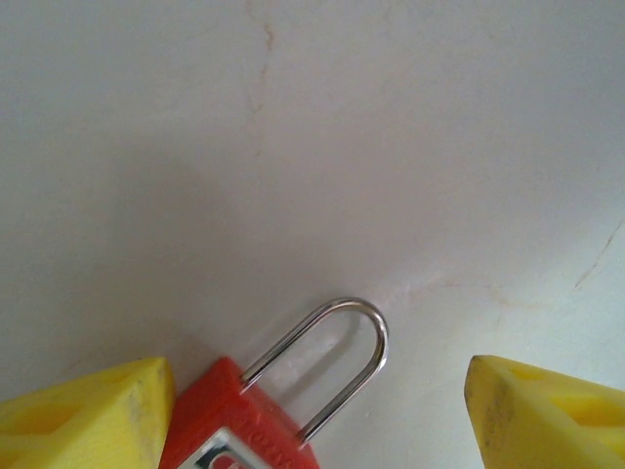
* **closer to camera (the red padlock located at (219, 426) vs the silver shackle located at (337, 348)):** red padlock
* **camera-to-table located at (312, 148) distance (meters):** 0.109
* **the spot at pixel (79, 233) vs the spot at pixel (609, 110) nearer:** spot at pixel (79, 233)
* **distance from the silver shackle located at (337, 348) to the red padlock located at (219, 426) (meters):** 0.043
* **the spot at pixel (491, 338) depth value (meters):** 0.143
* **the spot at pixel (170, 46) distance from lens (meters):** 0.094
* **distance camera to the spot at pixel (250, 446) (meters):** 0.096
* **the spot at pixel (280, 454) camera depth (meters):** 0.099
